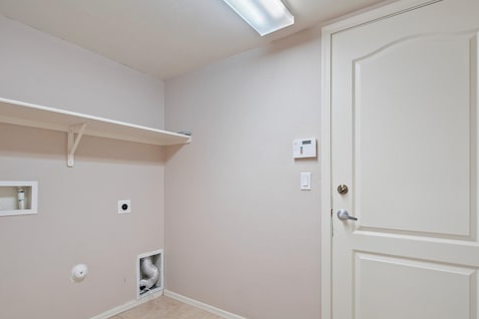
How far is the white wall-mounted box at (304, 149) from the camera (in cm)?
179.1
